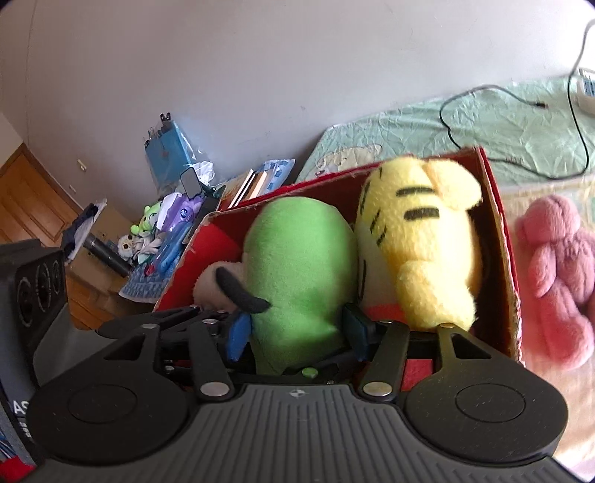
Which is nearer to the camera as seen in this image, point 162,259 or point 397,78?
point 397,78

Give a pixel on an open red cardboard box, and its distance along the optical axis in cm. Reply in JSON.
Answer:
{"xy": [499, 230], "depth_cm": 11.1}

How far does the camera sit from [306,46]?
492 mm

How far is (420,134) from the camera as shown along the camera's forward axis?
16.85 inches

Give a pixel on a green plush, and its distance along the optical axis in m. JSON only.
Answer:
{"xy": [297, 268], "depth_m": 0.141}

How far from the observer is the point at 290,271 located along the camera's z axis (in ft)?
0.462

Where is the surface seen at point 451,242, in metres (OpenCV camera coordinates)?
(0.066, 0.000, 0.109)

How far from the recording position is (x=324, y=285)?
0.141 m

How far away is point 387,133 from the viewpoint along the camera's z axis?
486 mm

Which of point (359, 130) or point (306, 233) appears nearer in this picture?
point (306, 233)

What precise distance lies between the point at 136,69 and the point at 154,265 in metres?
0.630

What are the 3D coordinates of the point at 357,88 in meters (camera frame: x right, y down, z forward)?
(0.128, -0.340, 0.539)

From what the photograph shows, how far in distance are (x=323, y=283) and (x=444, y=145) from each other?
36.0 centimetres

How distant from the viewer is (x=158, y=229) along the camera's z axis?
0.783 meters

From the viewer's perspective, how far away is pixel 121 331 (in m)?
0.139

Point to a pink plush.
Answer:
[558,275]

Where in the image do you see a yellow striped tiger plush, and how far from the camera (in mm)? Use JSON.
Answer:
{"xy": [424, 237], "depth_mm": 109}

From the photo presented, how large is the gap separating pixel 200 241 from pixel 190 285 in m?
0.053

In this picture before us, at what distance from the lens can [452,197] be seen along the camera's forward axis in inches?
4.39

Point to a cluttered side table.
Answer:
[160,237]

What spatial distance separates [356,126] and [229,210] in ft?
1.335

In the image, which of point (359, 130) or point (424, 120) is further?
point (359, 130)
